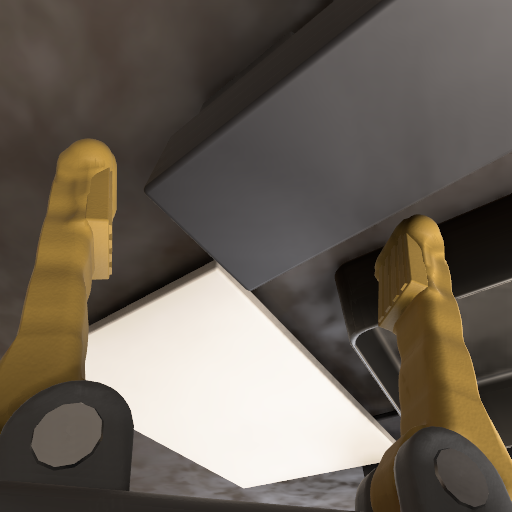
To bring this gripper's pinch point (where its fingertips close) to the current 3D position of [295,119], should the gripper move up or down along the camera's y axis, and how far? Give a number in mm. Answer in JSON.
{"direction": "up", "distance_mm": 20}

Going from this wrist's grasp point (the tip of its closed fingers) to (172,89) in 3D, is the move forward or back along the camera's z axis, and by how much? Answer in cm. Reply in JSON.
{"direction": "forward", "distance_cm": 2.7}

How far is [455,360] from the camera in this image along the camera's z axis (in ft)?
0.28

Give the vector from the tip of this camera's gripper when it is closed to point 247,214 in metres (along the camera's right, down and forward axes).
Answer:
(-0.004, 0.003, -0.020)

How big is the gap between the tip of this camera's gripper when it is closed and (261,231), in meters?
0.02

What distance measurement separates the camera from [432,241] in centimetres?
12.5

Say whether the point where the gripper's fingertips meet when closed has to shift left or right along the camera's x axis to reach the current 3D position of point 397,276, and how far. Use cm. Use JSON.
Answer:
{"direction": "right", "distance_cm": 4.5}

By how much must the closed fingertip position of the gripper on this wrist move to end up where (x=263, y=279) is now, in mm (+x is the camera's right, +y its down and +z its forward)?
(2, 25, -2)

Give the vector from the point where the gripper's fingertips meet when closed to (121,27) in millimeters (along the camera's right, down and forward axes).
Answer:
(-56, -77, 13)

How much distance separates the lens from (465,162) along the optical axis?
0.339ft

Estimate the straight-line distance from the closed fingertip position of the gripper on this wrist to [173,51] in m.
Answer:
0.08

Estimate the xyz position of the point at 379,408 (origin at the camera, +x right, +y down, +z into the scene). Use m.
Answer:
(0.115, 0.142, 0.335)

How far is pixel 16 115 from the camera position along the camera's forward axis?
17.0 centimetres

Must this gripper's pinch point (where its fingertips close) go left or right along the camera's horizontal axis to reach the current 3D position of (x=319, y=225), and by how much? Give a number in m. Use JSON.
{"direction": "right", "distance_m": 0.020}

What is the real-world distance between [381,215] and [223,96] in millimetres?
69

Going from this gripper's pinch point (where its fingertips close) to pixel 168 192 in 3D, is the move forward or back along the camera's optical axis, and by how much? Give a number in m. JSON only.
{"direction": "back", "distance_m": 0.024}

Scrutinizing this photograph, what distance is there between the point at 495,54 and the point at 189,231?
95 millimetres

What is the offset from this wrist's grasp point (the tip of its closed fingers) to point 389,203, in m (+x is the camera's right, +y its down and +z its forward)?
(0.040, 0.000, -0.023)

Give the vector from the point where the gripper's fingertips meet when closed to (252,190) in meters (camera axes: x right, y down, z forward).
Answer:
(-0.002, -0.003, -0.025)

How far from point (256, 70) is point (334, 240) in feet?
0.20
